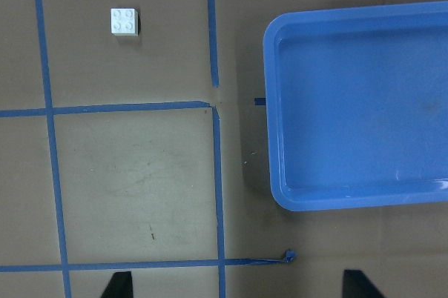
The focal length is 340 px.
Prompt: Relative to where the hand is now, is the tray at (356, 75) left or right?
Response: The tray at (356, 75) lies to the gripper's right.

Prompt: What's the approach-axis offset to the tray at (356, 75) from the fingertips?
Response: Counting only the direction the gripper points, the tray at (356, 75) is ahead of the jaw tips by 33.5 centimetres.

